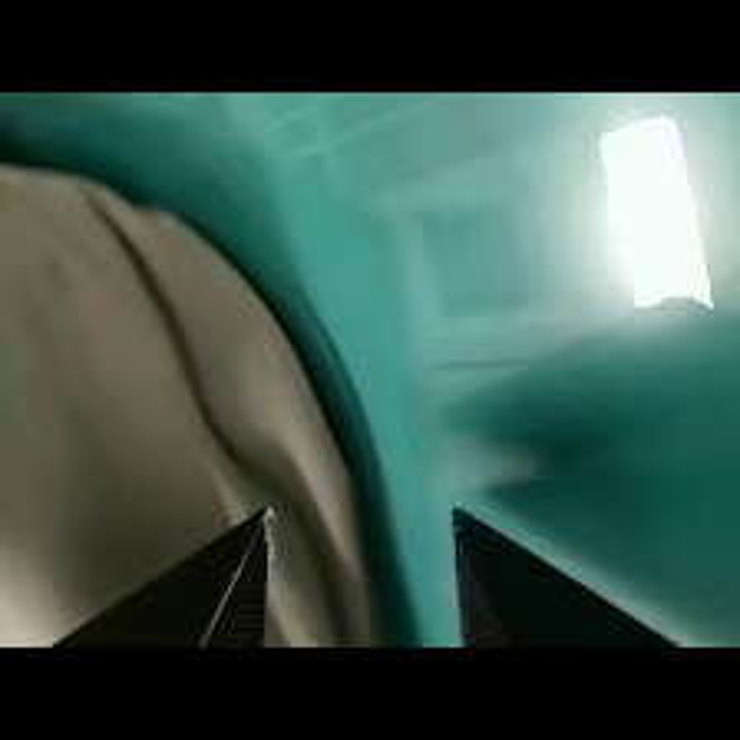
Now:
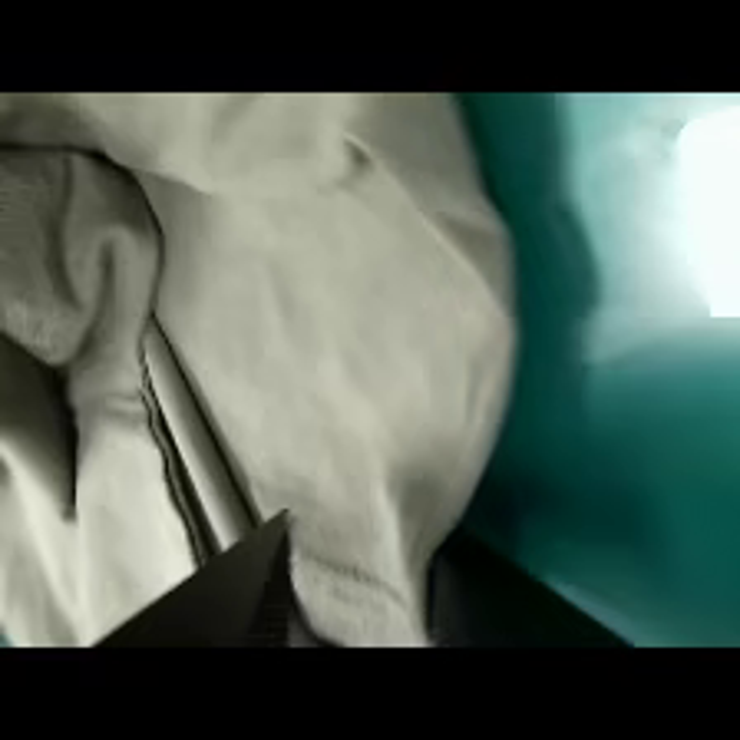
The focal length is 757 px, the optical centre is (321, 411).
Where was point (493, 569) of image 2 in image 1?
on the gripper
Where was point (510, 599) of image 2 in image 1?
on the gripper
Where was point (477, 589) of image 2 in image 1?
on the gripper
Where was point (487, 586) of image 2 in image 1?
on the gripper
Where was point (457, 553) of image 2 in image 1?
on the gripper
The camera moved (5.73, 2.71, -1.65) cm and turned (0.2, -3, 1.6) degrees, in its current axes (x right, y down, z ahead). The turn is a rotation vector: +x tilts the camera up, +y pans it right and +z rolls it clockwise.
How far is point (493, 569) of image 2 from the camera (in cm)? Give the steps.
Same point in image 1: it moves with the camera, so can't triangulate
Estimated depth ≈ 12.9 cm
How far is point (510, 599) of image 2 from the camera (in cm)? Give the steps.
Same point in image 1: it moves with the camera, so can't triangulate
Estimated depth ≈ 11.8 cm
